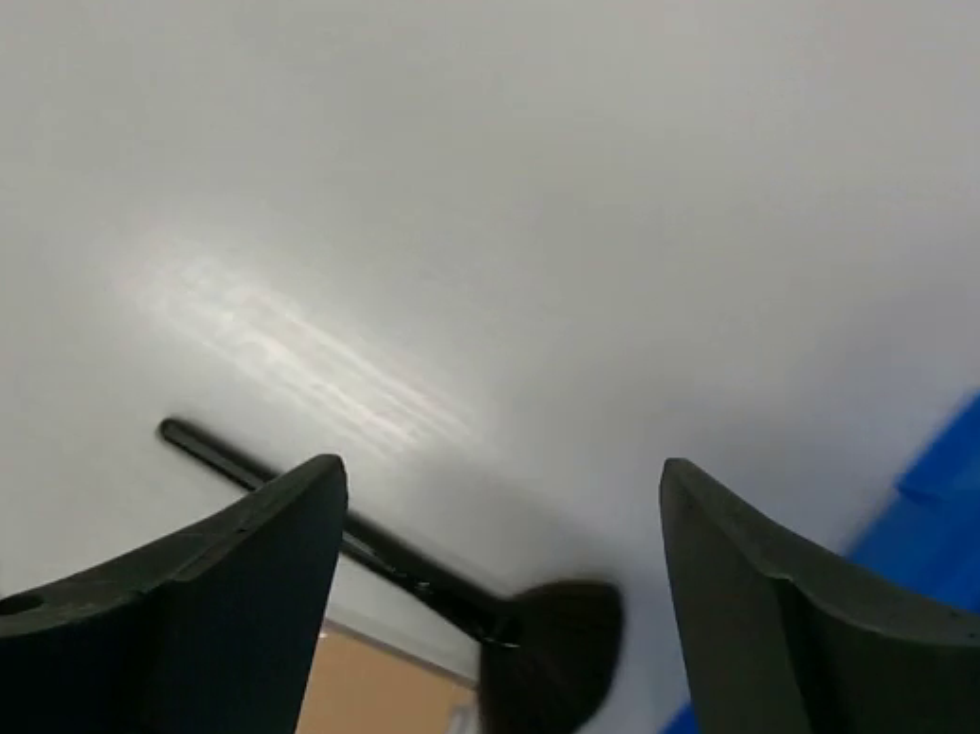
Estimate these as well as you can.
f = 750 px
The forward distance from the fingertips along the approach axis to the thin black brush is 1.7 centimetres.
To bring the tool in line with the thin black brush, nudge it right.
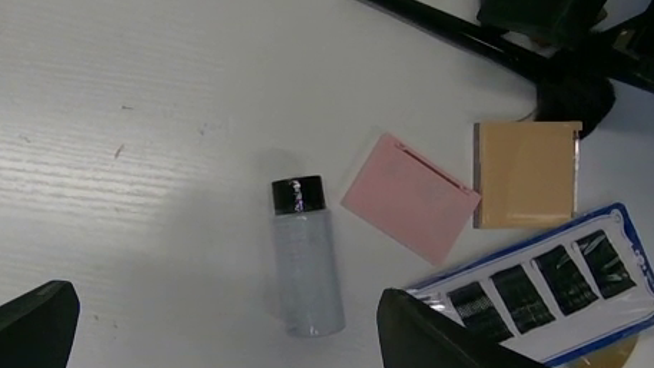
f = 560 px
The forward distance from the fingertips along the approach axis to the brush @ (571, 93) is 21.4 centimetres.
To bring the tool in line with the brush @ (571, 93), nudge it right.
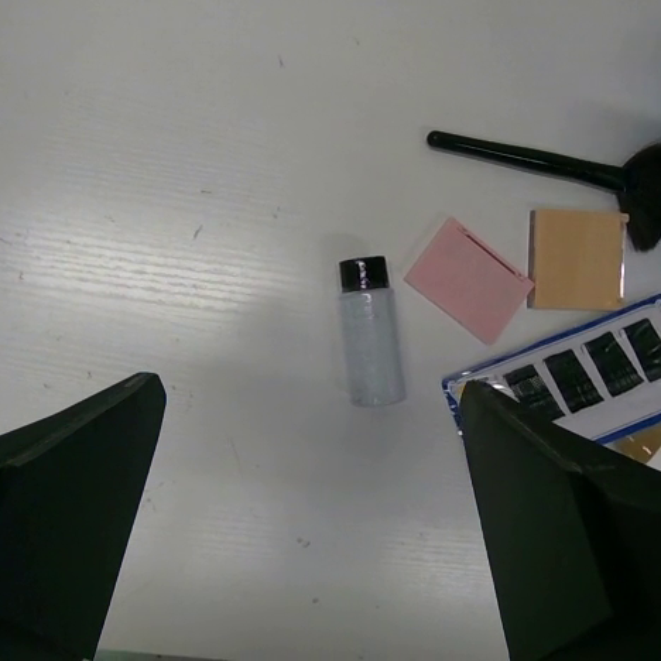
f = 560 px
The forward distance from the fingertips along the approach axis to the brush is 23.6 centimetres.
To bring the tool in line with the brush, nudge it right.
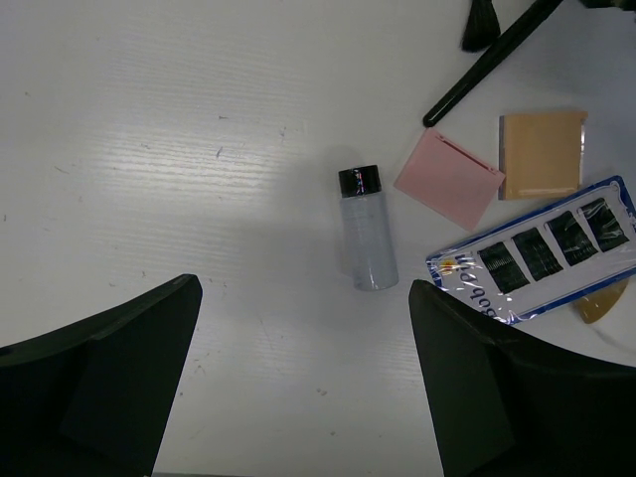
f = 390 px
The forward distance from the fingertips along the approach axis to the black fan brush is 22.4 centimetres.
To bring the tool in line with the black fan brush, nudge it right.
